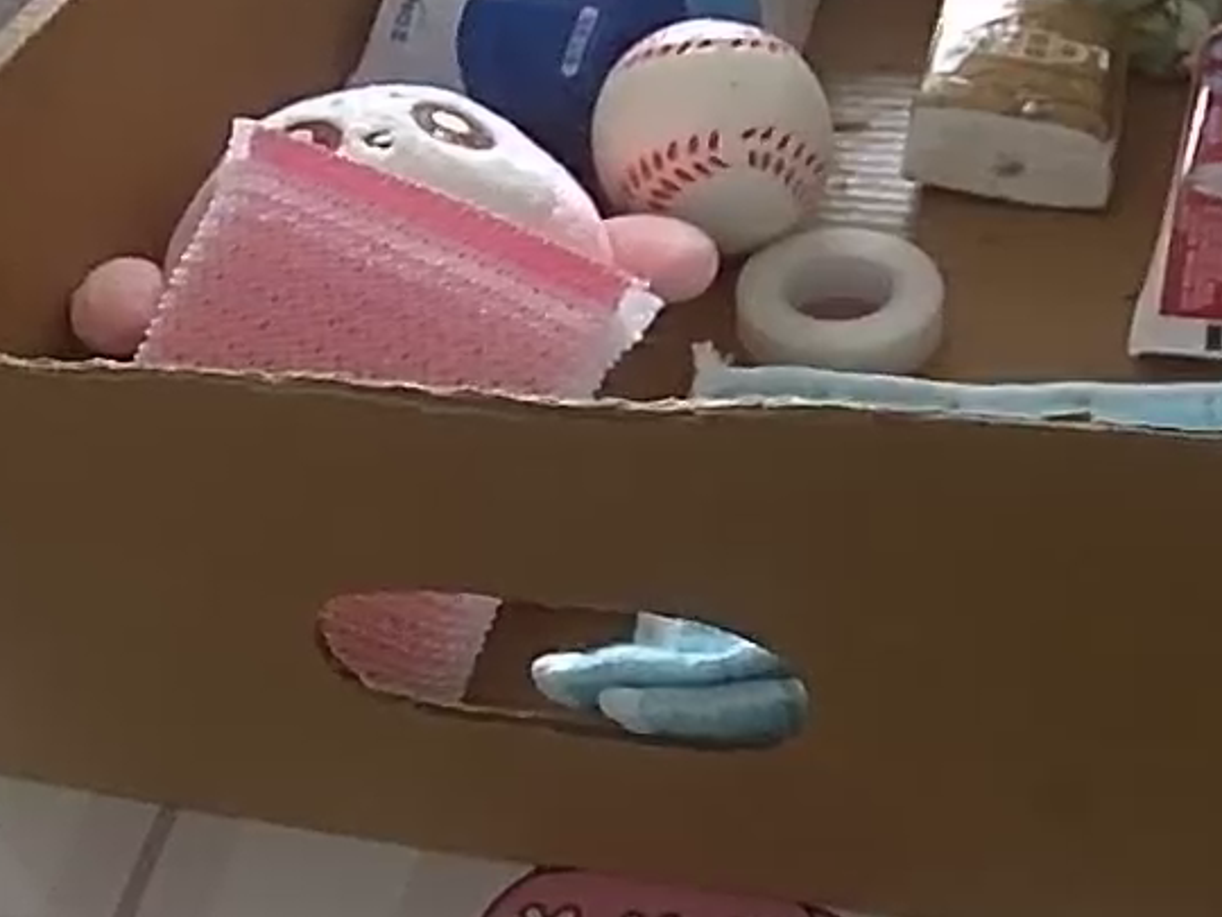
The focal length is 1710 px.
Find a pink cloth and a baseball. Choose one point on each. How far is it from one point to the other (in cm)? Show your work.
Pink cloth: pixel (394, 275), depth ≈ 29.4 cm
Baseball: pixel (716, 121), depth ≈ 37.3 cm
Gap across the image ≈ 7.8 cm
Depth gap = 37.3 - 29.4 = 7.9 cm
Total distance = sqrt(gap across the image^2 + depth gap^2) = sqrt(7.8^2 + 7.9^2) = 11.1 cm
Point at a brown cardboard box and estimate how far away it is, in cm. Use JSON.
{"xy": [870, 660], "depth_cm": 23.4}
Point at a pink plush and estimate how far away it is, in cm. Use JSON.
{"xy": [417, 161], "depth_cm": 33.0}
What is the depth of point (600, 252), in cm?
35.6
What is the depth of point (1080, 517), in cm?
20.6
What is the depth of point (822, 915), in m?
0.284
